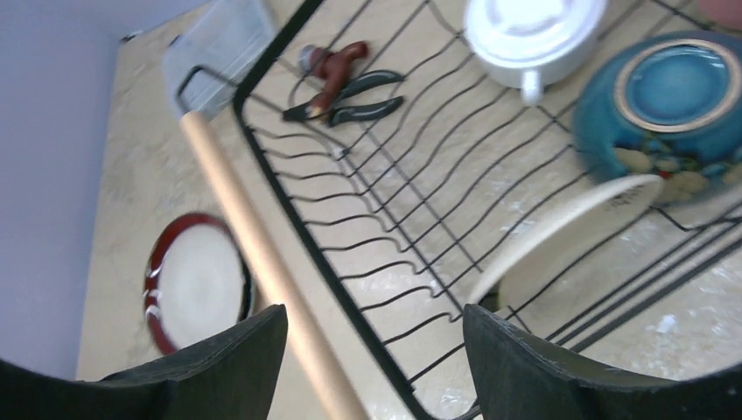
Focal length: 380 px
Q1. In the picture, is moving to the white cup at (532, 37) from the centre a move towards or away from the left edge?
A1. Away from

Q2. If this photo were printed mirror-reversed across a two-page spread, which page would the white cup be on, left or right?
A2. Left

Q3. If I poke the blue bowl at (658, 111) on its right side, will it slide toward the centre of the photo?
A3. Yes

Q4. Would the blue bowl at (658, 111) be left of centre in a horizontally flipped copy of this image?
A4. Yes

